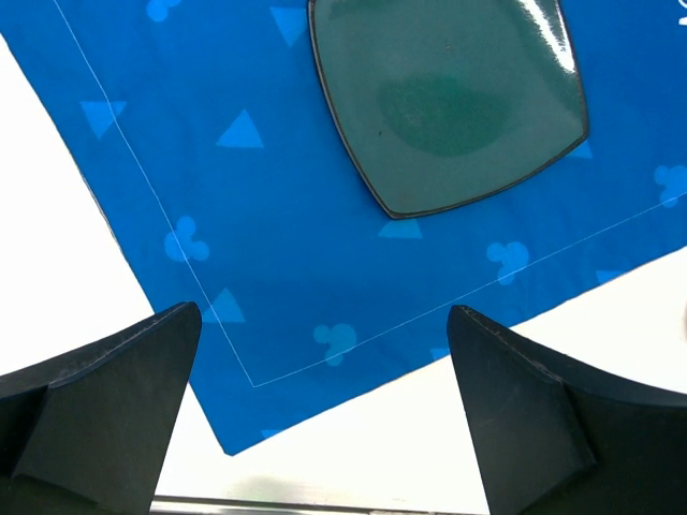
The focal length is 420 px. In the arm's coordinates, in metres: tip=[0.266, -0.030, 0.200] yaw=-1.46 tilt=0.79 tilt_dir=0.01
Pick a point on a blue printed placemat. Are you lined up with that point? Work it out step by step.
Blue printed placemat: pixel (267, 225)
Spot straight below the gripper: (307, 263)
Gap right in the image ≈ -0.031 m
Gap up in the image ≈ 0.029 m
Image right, in the arm's axes = (cos(yaw), sin(yaw)) = (cos(-1.46), sin(-1.46)) = (0.111, -0.994)
Image up, in the arm's axes = (-sin(yaw), cos(yaw)) = (0.994, 0.111)
Move = gap right · image right + gap up · image up = -0.031 · (0.111, -0.994) + 0.029 · (0.994, 0.111) = (0.025, 0.034) m
New position = tip + move = (0.266, -0.030) + (0.025, 0.034) = (0.291, 0.004) m
Distance to move = √(0.025² + 0.034²) = 0.042 m
Lined up (within 0.02 m)? 0.042 ≥ 0.02, so no
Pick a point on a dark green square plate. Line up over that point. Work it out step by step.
Dark green square plate: pixel (446, 102)
Spot straight below the gripper: (307, 263)
Gap right in the image ≈ 0.102 m
Gap up in the image ≈ 0.121 m
Image right, in the arm's axes = (cos(yaw), sin(yaw)) = (cos(-1.46), sin(-1.46)) = (0.111, -0.994)
Image up, in the arm's axes = (-sin(yaw), cos(yaw)) = (0.994, 0.111)
Move = gap right · image right + gap up · image up = 0.102 · (0.111, -0.994) + 0.121 · (0.994, 0.111) = (0.132, -0.088) m
New position = tip + move = (0.266, -0.030) + (0.132, -0.088) = (0.398, -0.118) m
Distance to move = √(0.132² + (-0.088)²) = 0.159 m
Already lined up (within 0.02 m)? 0.159 ≥ 0.02, so no
